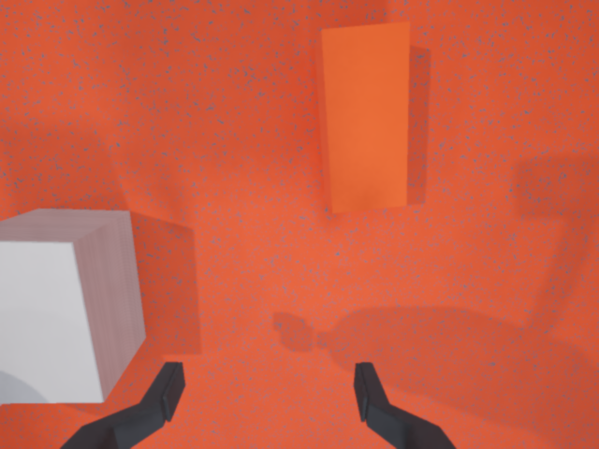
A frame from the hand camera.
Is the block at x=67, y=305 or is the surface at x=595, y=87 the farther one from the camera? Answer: The surface at x=595, y=87 is further away.
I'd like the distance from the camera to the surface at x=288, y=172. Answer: 6.8 inches, roughly.
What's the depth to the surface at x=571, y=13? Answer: 6.2 inches.
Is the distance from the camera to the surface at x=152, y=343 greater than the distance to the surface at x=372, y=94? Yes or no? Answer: Yes.
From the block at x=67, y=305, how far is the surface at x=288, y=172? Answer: Just about 4.9 inches.
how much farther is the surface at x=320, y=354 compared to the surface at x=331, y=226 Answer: It's 1.1 inches deeper.
